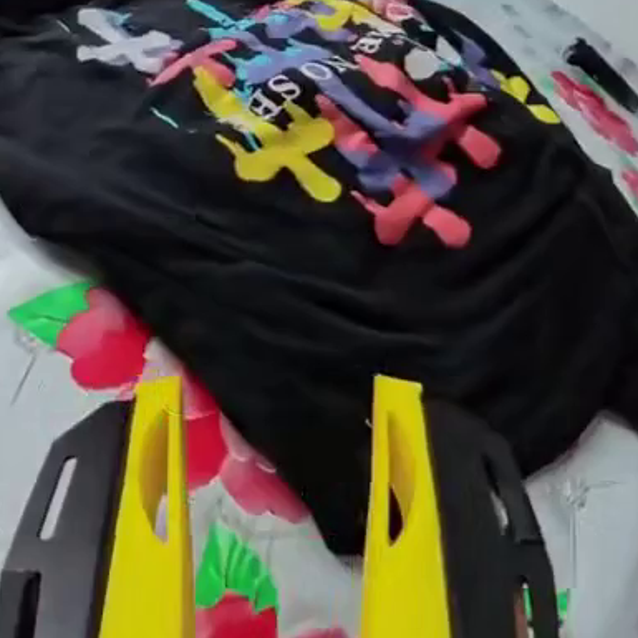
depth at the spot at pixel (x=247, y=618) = 0.191 metres
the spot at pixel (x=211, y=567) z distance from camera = 0.199 metres
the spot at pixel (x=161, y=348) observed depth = 0.256 metres
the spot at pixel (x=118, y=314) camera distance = 0.260 metres
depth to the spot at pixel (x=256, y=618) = 0.192 metres
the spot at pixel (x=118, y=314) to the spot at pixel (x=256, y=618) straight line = 0.187 metres
